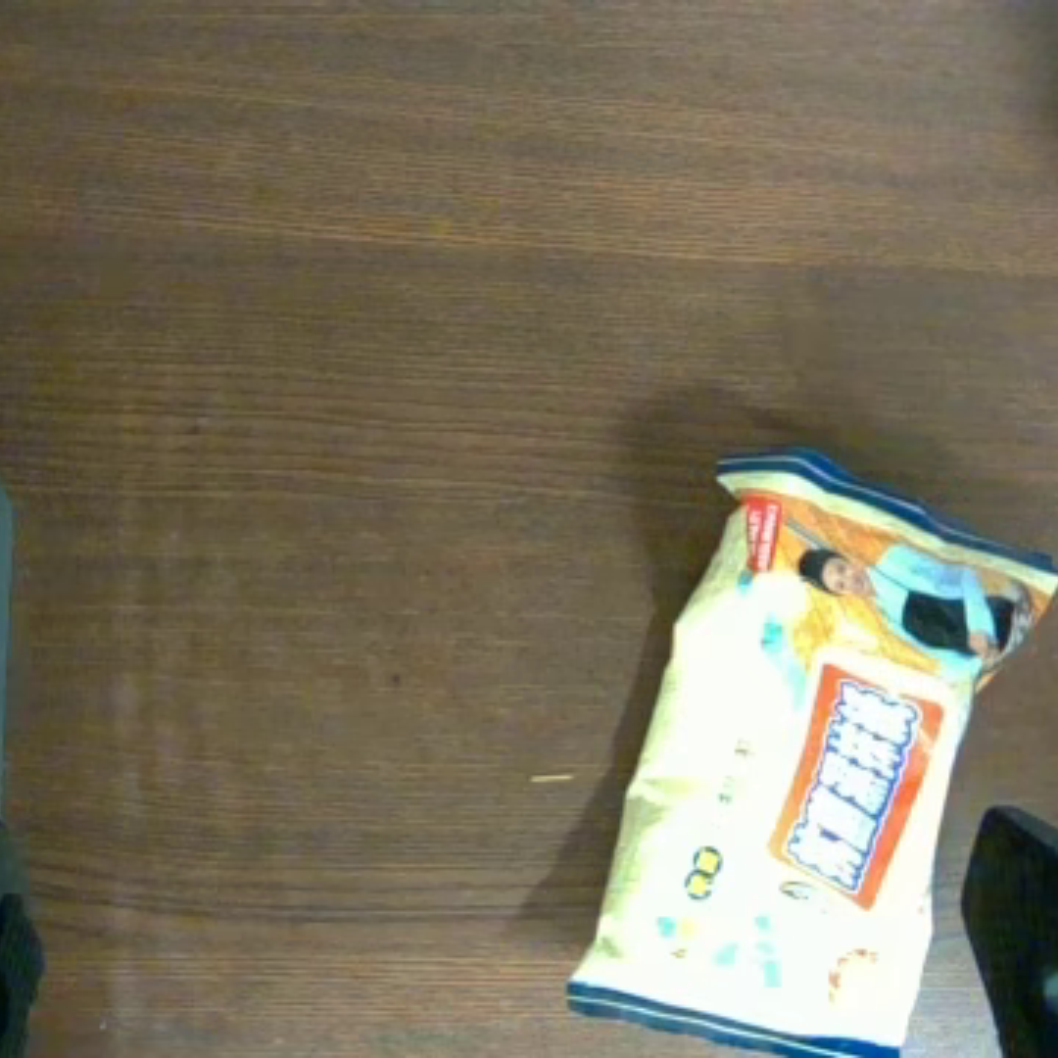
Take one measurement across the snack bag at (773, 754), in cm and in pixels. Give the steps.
Real span ≈ 10.8 cm
Edges: (652, 719), (940, 804)
Span in pixels = √((940 - 652)² + (804 - 719)²) = 300 px
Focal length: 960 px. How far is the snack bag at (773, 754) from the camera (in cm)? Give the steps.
Distance = focal length · real span / span in pixels = 960 · 10.8 / 300 = 34.6 cm
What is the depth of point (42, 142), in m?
0.39
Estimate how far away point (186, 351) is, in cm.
38.3
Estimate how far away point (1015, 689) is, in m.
0.39
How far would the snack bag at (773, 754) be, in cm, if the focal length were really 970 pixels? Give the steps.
Distance = focal length · real span / span in pixels = 970 · 10.8 / 300 = 34.9 cm
